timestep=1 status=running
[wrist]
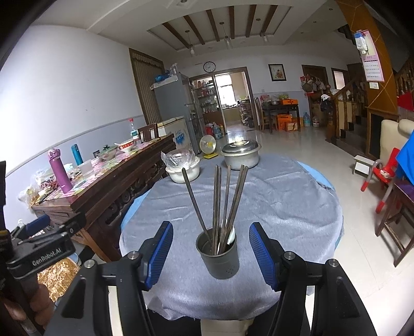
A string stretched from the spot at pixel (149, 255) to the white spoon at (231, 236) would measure 0.223m.
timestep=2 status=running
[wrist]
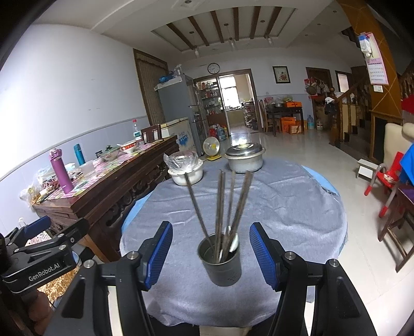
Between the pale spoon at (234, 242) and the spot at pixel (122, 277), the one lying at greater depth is the pale spoon at (234, 242).
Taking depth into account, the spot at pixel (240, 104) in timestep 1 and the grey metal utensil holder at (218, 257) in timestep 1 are 5.220m apart.
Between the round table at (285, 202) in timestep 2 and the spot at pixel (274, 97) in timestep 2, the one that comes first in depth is the round table at (285, 202) in timestep 2.
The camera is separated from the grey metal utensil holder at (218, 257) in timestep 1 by 0.262m.
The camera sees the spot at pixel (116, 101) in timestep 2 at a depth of 1.747m.
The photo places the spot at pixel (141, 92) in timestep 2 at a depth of 2.335m.
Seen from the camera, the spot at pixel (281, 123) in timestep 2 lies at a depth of 3.899m.
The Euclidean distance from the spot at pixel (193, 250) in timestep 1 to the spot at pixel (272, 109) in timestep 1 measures 4.411m.
